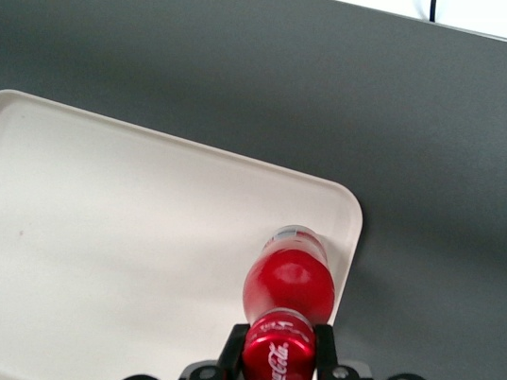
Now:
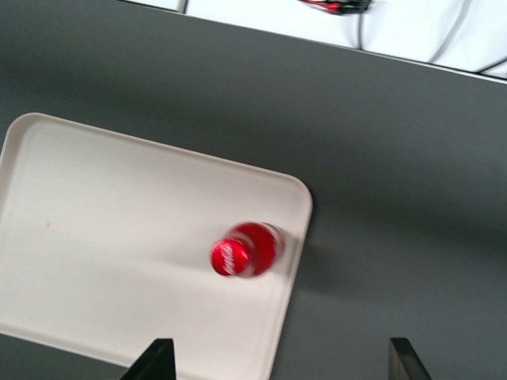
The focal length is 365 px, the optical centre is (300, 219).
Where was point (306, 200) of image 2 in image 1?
[355, 215]
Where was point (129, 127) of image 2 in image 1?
[129, 112]
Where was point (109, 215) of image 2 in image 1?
[99, 224]
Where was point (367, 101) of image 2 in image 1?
[440, 89]
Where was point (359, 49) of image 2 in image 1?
[430, 21]
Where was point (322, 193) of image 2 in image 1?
[376, 207]
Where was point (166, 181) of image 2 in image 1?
[173, 184]
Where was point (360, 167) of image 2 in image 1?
[427, 175]
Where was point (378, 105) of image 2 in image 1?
[453, 94]
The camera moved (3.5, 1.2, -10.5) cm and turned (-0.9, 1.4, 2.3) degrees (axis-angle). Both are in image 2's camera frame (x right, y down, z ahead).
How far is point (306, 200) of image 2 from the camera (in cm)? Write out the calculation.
Same point in image 1: (355, 215)
Lens distortion: small
Corrected for the turn = (355, 215) rotated by (0.9, -1.4, -2.3) degrees = (346, 207)
Parallax in x = 346 - 306 = 40 px
Pixels from centre = 346 - 300 = 46 px
Depth = (focal length · move right - pixels from centre · move ahead) / parallax = (365 · 3.5 - 46 · (-10.5)) / 40 = (1277.5 - (-483)) / 40 = 1760.5 / 40 = 44.0 cm
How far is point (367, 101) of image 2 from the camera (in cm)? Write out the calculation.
Same point in image 1: (440, 89)
Lens distortion: small
Corrected for the turn = (440, 89) rotated by (0.9, -1.4, -2.3) degrees = (425, 78)
Parallax in x = 425 - 367 = 58 px
Pixels from centre = 425 - 300 = 125 px
Depth = (focal length · move right - pixels from centre · move ahead) / parallax = (365 · 3.5 - 125 · (-10.5)) / 58 = (1277.5 - (-1312.5)) / 58 = 2590 / 58 = 44.7 cm
